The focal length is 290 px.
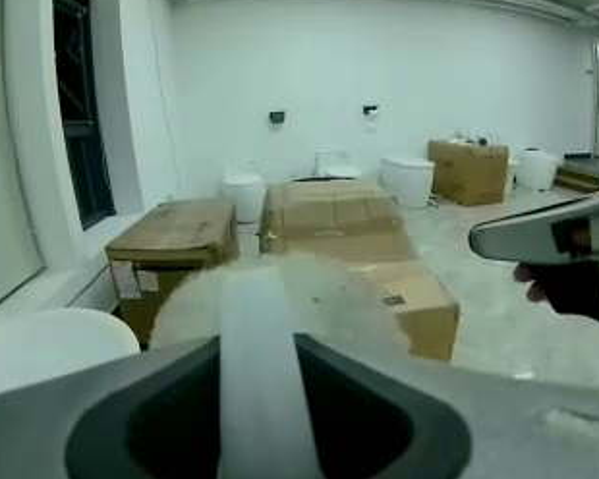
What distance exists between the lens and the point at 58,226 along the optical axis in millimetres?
916

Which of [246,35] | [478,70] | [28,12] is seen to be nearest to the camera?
[28,12]

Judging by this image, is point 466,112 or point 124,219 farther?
point 466,112

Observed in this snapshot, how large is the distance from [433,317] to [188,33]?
2971 millimetres

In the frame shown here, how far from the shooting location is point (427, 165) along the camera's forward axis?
2614 mm

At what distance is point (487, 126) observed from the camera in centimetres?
305.8

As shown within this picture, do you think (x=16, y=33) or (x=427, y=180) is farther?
(x=427, y=180)

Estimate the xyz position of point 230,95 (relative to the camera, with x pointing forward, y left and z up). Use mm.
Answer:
(2539, 647, 1396)

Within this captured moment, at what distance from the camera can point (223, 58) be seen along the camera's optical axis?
93.87 inches

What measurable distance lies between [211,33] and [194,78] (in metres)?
0.480

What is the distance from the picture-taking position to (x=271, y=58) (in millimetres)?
2469

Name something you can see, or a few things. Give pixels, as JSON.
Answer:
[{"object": "handle", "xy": [263, 427]}]

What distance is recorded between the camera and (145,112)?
1.642 metres

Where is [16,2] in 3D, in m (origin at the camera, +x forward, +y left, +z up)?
(0.534, 1.023, 0.838)

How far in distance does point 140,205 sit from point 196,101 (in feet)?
4.698

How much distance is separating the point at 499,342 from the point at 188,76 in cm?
305.4

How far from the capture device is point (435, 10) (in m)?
2.466

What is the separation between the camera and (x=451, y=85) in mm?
2815
